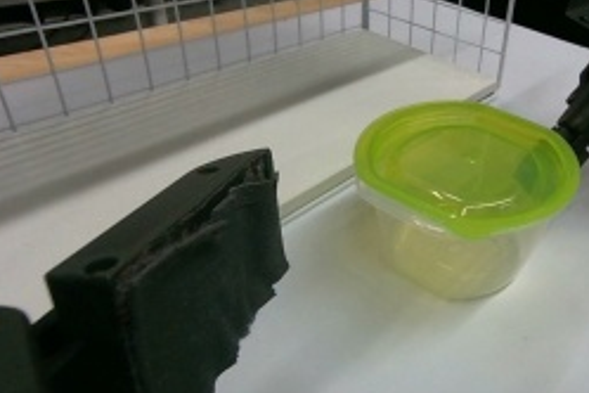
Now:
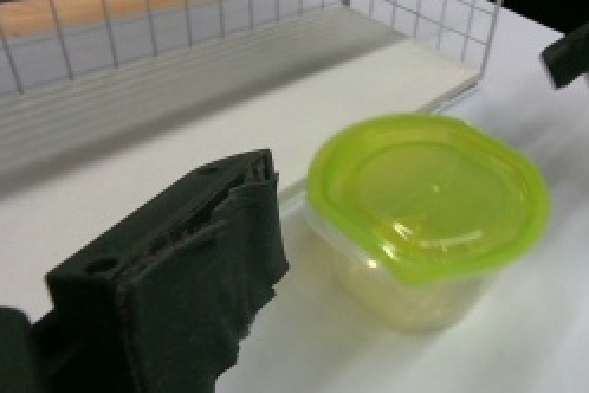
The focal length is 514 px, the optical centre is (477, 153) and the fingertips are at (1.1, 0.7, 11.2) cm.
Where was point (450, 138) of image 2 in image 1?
[478, 120]
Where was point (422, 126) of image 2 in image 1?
[451, 112]
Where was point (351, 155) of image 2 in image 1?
[390, 138]
